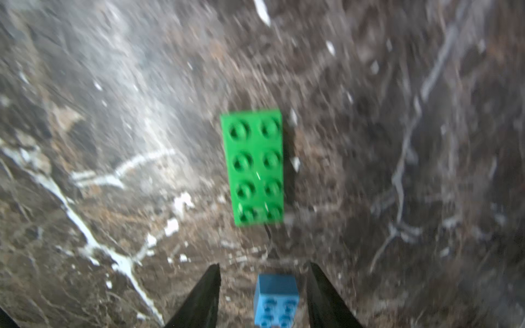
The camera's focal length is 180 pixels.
<question>Can you confirm the jaws are lined up with the long green brick near (255,167) to within 1 inch?</question>
<answer>no</answer>
<question>what's the forward distance to the long green brick near (255,167) from the fingertips along the gripper's axis
Tell me briefly.</question>
<answer>Still 1.2 inches.</answer>
<question>What's the approach distance from the fingertips to the light blue brick near (276,301)? Tell me briefly.</question>
<answer>About 0.9 inches along the axis.</answer>
<question>Determine the left-right offset of the light blue brick near (276,301) from the fingertips. Tell me briefly.</question>
<answer>Something like 0.5 inches to the right.</answer>
<question>Is the light blue brick near (276,301) higher or lower than the gripper's aim point in the wrist camera, and by what distance? Tell me briefly.</question>
<answer>Estimate: 2.5 inches down.</answer>
